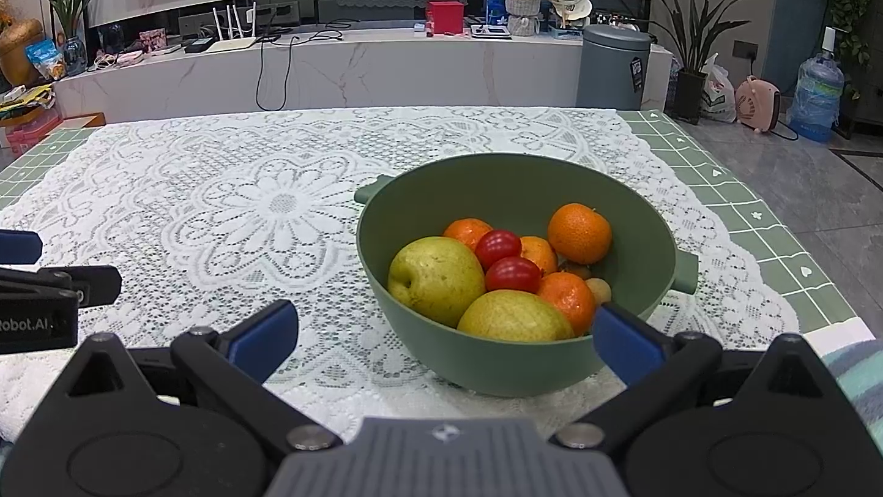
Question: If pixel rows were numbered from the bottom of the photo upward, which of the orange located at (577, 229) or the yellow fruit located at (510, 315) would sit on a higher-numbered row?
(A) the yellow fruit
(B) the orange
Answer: (B)

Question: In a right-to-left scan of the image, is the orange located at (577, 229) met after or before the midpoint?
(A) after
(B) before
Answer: (B)

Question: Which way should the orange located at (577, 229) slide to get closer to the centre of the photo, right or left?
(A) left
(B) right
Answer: (A)

